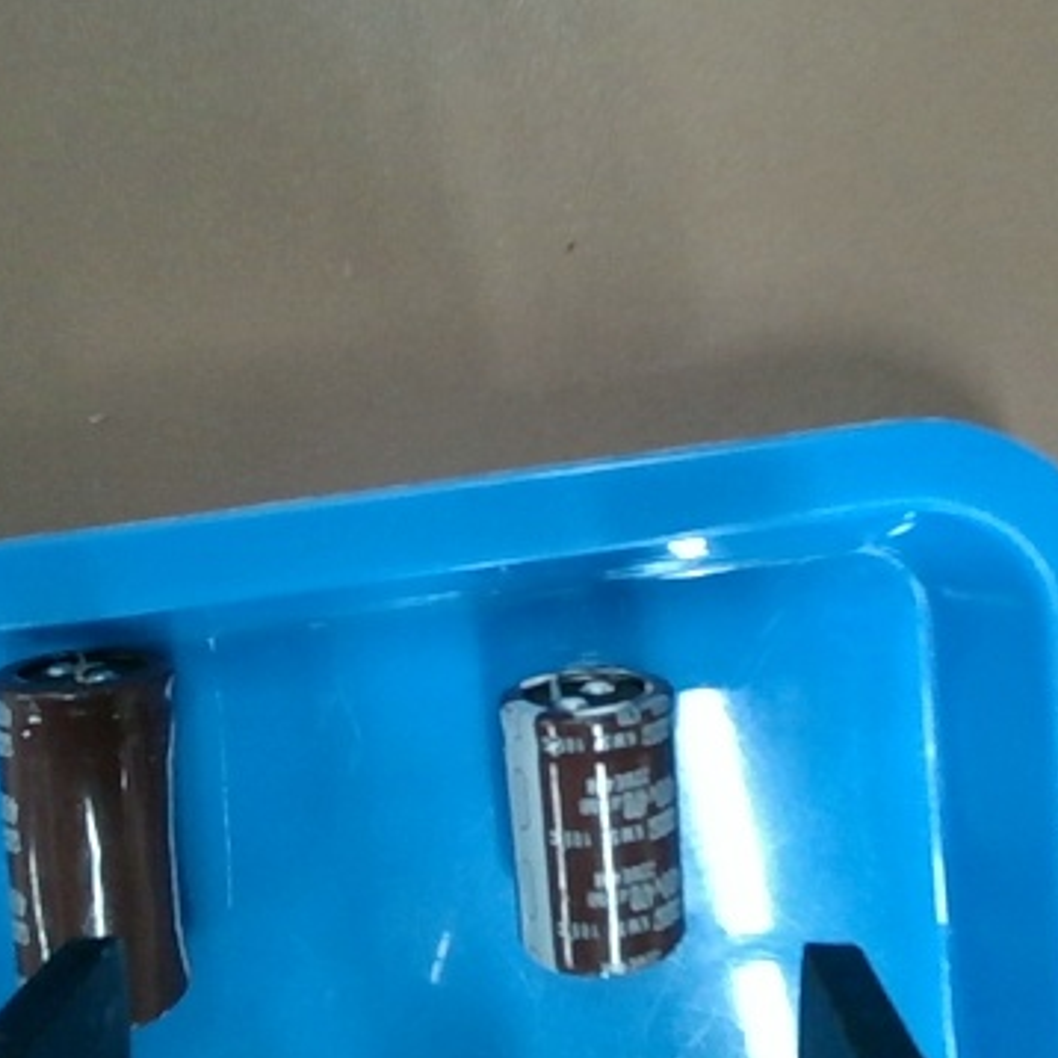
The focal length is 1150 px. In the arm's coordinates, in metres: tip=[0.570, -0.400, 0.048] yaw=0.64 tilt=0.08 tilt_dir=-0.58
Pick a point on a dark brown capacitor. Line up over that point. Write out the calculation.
Dark brown capacitor: pixel (84, 719)
Spot straight below the gripper: (473, 850)
Error right in the image ≈ -0.061 m
Error up in the image ≈ 0.035 m
Image right, in the arm's axes = (cos(yaw), sin(yaw)) = (cos(0.64), sin(0.64)) = (0.802, 0.597)
Image up, in the arm's axes = (-sin(yaw), cos(yaw)) = (-0.597, 0.802)
Move = error right · image right + error up · image up = -0.061 · (0.802, 0.597) + 0.035 · (-0.597, 0.802) = (-0.070, -0.008) m
Target = tip + move = (0.570, -0.400) + (-0.070, -0.008) = (0.500, -0.408) m
Length of the move = √((-0.070)² + (-0.008)²) = 0.070 m
Lined up to begin with (within 0.02 m)? 0.070 ≥ 0.02, so no
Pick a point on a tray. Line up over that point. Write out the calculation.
Tray: pixel (885, 610)
Spot straight below the gripper: (473, 850)
Error right in the image ≈ 0.078 m
Error up in the image ≈ 0.044 m
Image right, in the arm's axes = (cos(yaw), sin(yaw)) = (cos(0.64), sin(0.64)) = (0.802, 0.597)
Image up, in the arm's axes = (-sin(yaw), cos(yaw)) = (-0.597, 0.802)
Move = error right · image right + error up · image up = 0.078 · (0.802, 0.597) + 0.044 · (-0.597, 0.802) = (0.036, 0.082) m
Target = tip + move = (0.570, -0.400) + (0.036, 0.082) = (0.606, -0.318) m
Length of the move = √(0.036² + 0.082²) = 0.090 m
Lined up to begin with (within 0.02 m)? 0.090 ≥ 0.02, so no
